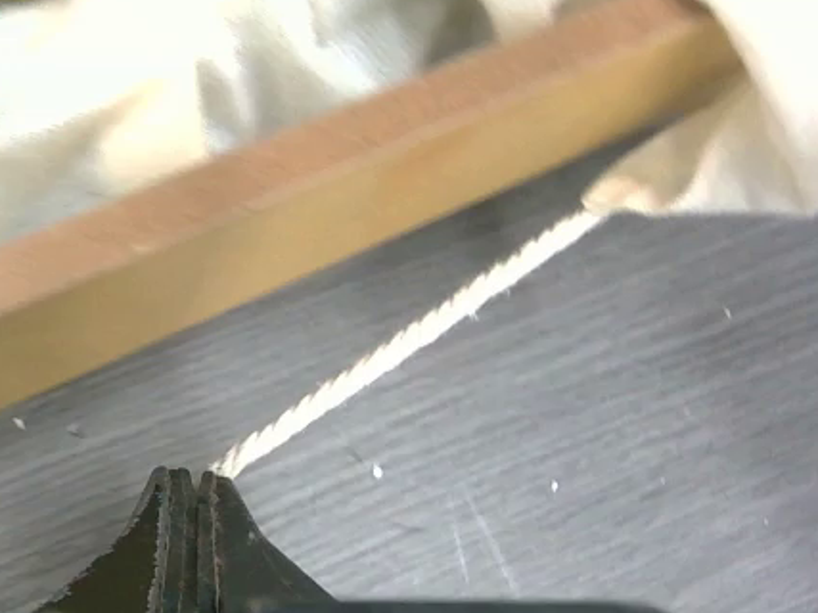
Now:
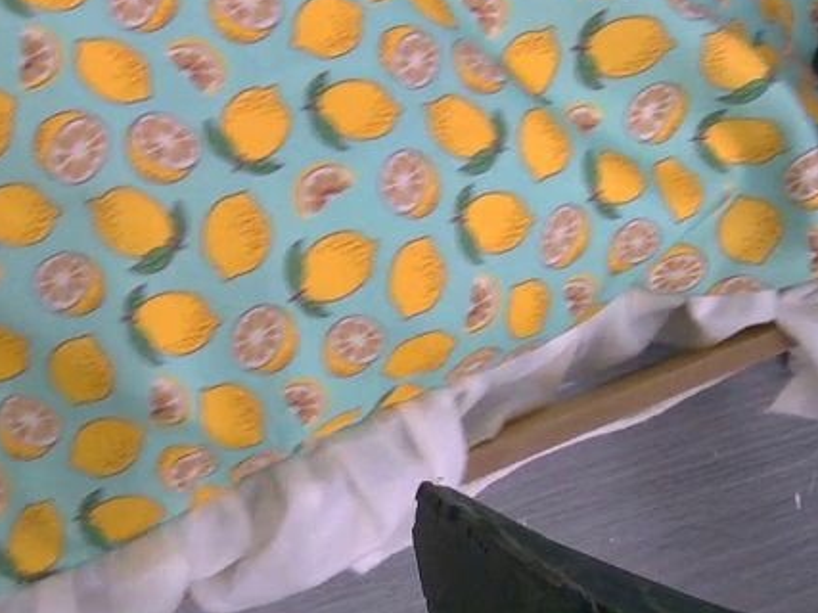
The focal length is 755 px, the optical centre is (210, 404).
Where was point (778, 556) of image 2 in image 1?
out of view
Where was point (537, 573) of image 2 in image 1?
on the gripper
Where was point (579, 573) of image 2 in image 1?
on the gripper
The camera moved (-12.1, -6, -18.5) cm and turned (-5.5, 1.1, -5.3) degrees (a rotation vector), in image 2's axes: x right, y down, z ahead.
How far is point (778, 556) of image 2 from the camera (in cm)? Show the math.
In image 1: out of view, so can't triangulate
Estimated depth: about 40.2 cm
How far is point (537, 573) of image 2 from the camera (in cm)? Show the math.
In image 1: it moves with the camera, so can't triangulate
Estimated depth: about 9.4 cm
